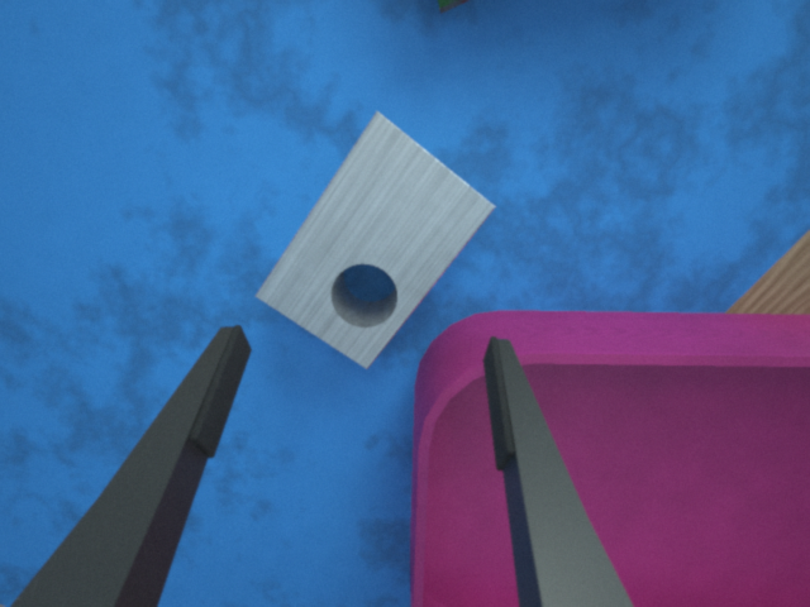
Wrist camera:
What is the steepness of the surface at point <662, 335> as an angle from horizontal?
90 deg

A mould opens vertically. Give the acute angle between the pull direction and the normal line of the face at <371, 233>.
0 deg

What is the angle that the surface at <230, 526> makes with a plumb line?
90 deg

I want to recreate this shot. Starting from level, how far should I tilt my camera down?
72 deg

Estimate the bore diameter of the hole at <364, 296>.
2.5 centimetres

